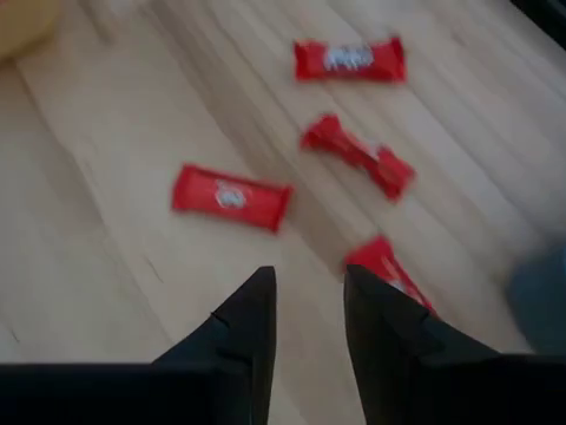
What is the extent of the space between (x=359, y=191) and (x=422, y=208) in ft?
0.154

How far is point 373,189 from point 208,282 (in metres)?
0.136

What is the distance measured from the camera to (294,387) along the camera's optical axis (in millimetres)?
242

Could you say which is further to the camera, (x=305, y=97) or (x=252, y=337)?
(x=305, y=97)

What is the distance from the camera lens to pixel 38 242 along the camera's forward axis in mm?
267

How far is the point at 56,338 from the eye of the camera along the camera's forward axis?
24.7 cm

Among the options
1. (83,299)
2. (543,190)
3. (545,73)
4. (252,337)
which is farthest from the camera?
(545,73)

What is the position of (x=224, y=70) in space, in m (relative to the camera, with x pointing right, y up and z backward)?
(-0.049, 0.117, -0.316)

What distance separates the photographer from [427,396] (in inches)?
2.28

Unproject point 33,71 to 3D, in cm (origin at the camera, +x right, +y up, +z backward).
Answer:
(-21.0, 11.9, -31.3)

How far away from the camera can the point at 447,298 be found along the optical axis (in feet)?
0.859

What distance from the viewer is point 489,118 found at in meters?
0.306

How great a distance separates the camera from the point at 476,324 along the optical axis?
0.843ft

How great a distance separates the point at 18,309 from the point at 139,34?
0.239 meters

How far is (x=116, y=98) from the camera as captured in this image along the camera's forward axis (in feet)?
1.002

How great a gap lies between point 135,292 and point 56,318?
0.182ft

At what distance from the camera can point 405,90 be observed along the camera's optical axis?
12.30 inches

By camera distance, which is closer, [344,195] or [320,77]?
[344,195]

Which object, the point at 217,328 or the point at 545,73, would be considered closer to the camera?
the point at 217,328

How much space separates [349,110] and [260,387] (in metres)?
0.265

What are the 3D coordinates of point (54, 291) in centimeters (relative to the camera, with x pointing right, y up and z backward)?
(-15.8, -5.4, -25.7)

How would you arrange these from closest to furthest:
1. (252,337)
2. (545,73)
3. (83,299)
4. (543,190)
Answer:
(252,337) < (83,299) < (543,190) < (545,73)

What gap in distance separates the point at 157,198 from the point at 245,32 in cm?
16.4
